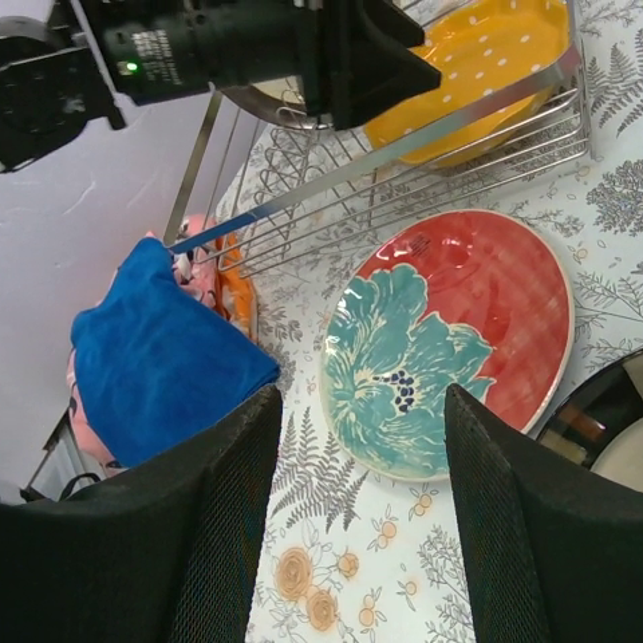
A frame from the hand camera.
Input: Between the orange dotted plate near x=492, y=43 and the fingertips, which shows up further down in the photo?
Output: the fingertips
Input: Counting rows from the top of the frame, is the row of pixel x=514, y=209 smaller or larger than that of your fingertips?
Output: smaller
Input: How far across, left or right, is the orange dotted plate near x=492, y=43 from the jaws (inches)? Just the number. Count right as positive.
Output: 4.5
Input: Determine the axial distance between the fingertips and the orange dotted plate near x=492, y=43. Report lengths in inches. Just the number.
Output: 16.6
